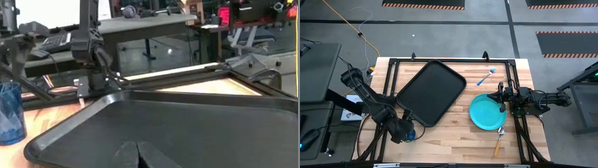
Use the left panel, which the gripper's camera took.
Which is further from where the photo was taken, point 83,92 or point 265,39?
point 265,39

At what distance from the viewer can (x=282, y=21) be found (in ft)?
8.355

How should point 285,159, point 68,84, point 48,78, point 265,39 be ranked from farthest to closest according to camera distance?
1. point 265,39
2. point 48,78
3. point 68,84
4. point 285,159

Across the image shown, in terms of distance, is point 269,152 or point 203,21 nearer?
point 269,152

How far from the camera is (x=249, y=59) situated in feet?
12.700

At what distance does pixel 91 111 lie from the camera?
637mm

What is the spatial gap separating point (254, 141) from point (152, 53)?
12.622ft

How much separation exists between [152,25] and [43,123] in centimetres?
70.1

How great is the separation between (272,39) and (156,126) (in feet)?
12.529

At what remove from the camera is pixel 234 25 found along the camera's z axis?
2.502 metres

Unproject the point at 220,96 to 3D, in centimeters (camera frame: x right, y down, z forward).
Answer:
(14.9, 2.9, 61.8)

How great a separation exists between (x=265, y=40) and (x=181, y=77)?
11.385ft

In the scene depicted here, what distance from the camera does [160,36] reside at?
1204 mm

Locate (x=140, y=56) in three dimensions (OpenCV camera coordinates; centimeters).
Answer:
(-15.1, -42.3, 430.7)

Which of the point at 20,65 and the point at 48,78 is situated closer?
the point at 20,65

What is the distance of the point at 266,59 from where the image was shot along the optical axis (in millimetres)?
4014

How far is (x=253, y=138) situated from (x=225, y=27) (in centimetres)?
222.7

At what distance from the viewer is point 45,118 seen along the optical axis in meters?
0.651

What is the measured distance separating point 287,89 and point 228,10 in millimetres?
1245

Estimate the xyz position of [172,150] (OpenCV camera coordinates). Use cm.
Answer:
(3.8, 11.1, 46.5)

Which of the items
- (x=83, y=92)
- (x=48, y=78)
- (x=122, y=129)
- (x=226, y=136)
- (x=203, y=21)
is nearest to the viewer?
(x=226, y=136)

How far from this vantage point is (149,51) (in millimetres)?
4217

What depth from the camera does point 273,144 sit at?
18.10 inches
